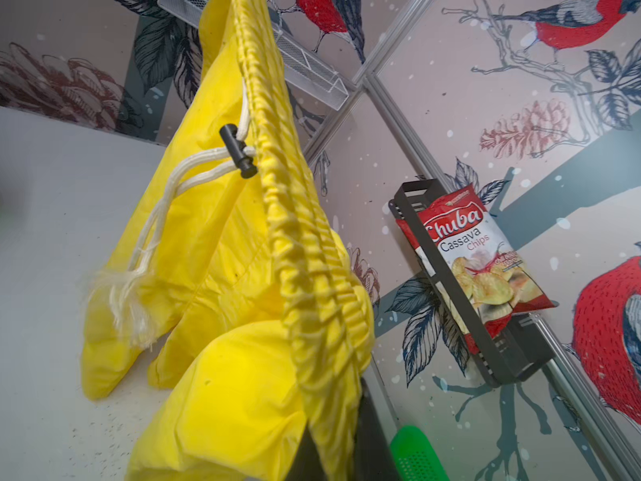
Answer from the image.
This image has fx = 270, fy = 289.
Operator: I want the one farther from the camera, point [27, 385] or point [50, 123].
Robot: point [50, 123]
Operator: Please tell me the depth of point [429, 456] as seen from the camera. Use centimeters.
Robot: about 57.2 cm
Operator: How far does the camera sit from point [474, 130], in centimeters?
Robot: about 61.8 cm
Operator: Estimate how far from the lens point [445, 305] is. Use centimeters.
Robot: about 50.8 cm
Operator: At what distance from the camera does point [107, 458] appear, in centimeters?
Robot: about 39.1 cm
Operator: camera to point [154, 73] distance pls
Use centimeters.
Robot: about 65.4 cm
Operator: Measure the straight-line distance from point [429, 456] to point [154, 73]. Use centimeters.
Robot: about 101.5 cm
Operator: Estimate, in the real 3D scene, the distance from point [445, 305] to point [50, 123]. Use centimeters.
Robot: about 86.7 cm
